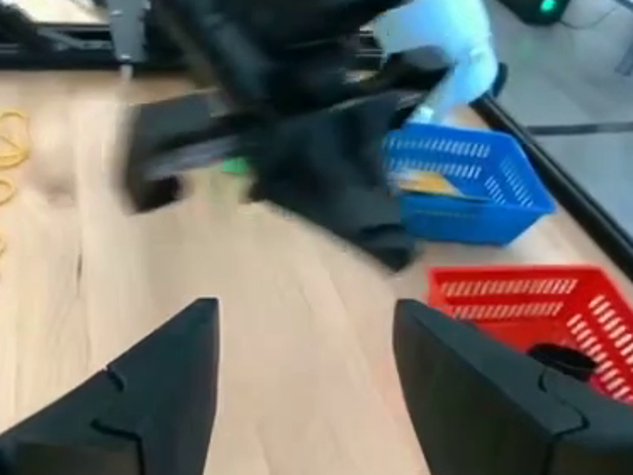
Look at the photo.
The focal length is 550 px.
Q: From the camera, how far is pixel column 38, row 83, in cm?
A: 54.7 centimeters.
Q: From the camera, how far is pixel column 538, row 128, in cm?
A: 250.2 centimeters.
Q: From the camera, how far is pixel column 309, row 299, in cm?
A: 43.4 centimeters.
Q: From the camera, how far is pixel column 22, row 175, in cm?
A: 45.4 centimeters.
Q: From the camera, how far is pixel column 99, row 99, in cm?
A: 55.2 centimeters.
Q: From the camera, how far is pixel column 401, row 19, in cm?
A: 52.9 centimeters.
